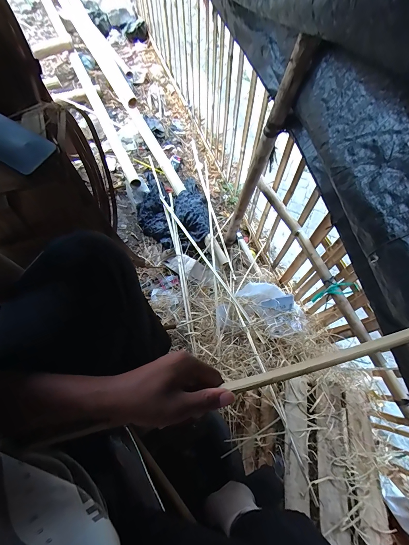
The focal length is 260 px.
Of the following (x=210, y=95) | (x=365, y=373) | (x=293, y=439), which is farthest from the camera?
(x=210, y=95)

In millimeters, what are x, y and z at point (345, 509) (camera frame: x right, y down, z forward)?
(414, 698, 728)

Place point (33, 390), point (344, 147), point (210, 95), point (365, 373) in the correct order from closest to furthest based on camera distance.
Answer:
point (33, 390)
point (344, 147)
point (365, 373)
point (210, 95)

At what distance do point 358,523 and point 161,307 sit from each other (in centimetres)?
103.4

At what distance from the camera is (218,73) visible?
60.78 inches

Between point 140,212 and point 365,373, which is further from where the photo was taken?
point 140,212

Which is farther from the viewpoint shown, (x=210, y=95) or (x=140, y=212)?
(x=210, y=95)

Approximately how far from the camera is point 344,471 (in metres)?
0.78

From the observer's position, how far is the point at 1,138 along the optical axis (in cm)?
46.3

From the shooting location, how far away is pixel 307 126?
74.4 cm

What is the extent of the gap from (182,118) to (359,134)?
1924mm

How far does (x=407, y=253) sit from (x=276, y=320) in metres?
0.79

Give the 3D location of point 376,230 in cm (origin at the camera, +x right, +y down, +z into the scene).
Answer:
(32.9, -7.8, 52.2)

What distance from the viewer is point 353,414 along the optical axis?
881mm

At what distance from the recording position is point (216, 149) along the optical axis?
1.95 meters

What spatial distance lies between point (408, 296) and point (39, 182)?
66.9 centimetres

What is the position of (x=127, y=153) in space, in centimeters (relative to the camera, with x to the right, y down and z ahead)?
(-55.0, -83.2, 193.1)

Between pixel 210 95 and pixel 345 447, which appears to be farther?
pixel 210 95

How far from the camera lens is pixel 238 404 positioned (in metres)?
1.05

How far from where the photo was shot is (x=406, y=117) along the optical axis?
20.40 inches

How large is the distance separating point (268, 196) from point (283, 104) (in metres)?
0.36

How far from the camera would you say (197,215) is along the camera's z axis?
148.7 centimetres

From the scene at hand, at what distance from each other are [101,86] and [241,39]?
5.848ft
